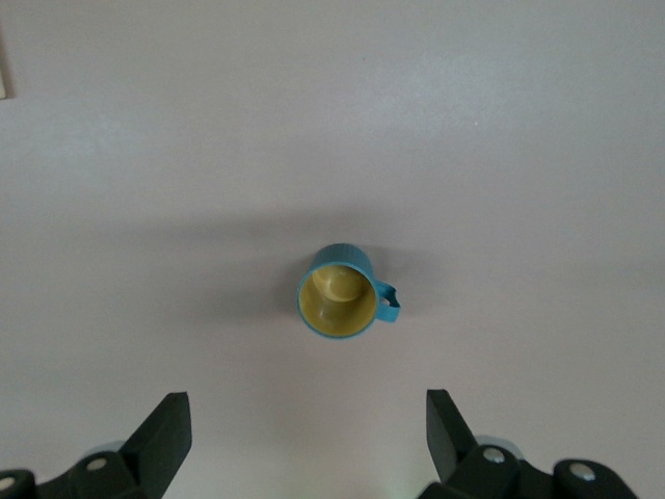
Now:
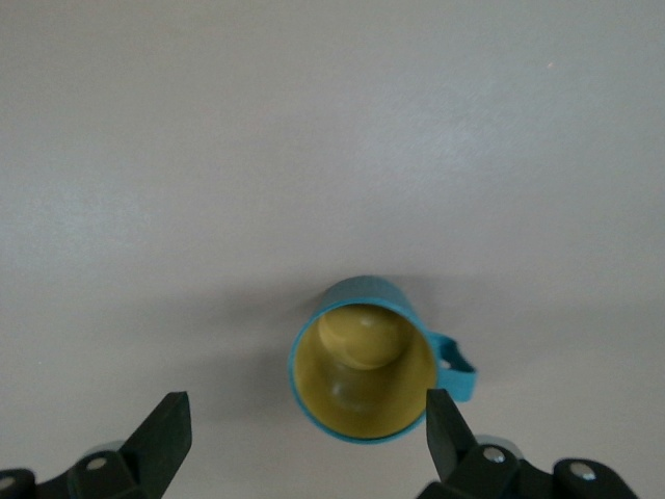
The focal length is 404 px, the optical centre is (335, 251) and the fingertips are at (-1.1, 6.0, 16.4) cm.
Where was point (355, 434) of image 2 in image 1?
[330, 333]
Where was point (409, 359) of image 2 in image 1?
[366, 297]
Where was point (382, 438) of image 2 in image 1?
[344, 337]
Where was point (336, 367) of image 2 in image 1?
[321, 299]
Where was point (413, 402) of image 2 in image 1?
[362, 321]
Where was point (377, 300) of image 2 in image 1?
[351, 265]
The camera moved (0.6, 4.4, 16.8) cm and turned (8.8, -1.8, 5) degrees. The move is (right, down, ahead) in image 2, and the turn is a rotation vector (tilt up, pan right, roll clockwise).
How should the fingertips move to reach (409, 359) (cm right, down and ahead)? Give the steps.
Same point in image 1: (366, 297)
Lens distortion: small
Without the rotation = (366, 297) rotated by (-8.8, 1.8, -5) degrees = (387, 358)
Disparity in x = 387 - 409 = -22 px
Pixels from centre = 387 - 335 = 52 px
Depth = (focal length * move right - pixels from centre * move ahead) / disparity = (404 * 0.6 - 52 * 16.8) / (-22) = (242.4 - 873.6) / (-22) = -631.2 / (-22) = 28.7 cm
Right of the camera = (x - centre x) * depth / focal length = (409 - 335) * 28.7 / 404 = 5.3 cm
Down from the camera = (y - centre y) * depth / focal length = (359 - 251) * 28.7 / 404 = 7.7 cm
Offset = (right, down, depth) - fingertips = (5.3, 7.7, 28.7) - (-1.1, 6.0, 16.4) = (6.4, 1.7, 12.3) cm
Would closing now pinch that exact spot? no
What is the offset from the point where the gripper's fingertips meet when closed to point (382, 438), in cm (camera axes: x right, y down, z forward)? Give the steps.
Same point in image 1: (344, 337)
Lens distortion: small
Without the rotation = (344, 337) rotated by (-8.8, 1.8, -5) degrees = (368, 403)
Disparity in y = 403 - 438 = -35 px
Pixels from centre = 403 - 251 = 152 px
Depth = (focal length * move down - pixels from centre * move ahead) / disparity = (404 * 4.4 - 152 * 16.8) / (-35) = (1777.6 - 2553.6) / (-35) = -776 / (-35) = 22.2 cm
Right of the camera = (x - centre x) * depth / focal length = (382 - 335) * 22.2 / 404 = 2.6 cm
Down from the camera = (y - centre y) * depth / focal length = (438 - 251) * 22.2 / 404 = 10.3 cm
Offset = (right, down, depth) - fingertips = (2.6, 10.3, 22.2) - (-1.1, 6.0, 16.4) = (3.7, 4.3, 5.8) cm
Would closing now pinch that exact spot? no
